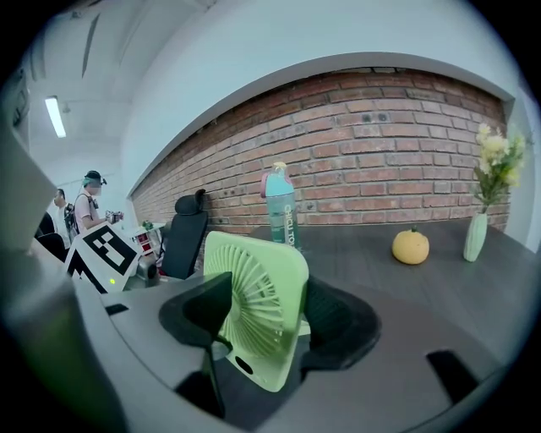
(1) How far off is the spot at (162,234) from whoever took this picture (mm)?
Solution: 1224 millimeters
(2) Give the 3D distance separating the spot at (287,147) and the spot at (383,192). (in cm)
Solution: 45.5 centimeters
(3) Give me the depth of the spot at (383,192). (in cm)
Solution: 41.8 centimeters
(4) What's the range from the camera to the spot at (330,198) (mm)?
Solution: 523 millimeters
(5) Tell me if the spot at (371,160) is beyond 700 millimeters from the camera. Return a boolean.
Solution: false
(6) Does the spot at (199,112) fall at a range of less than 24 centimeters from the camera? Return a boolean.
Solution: false
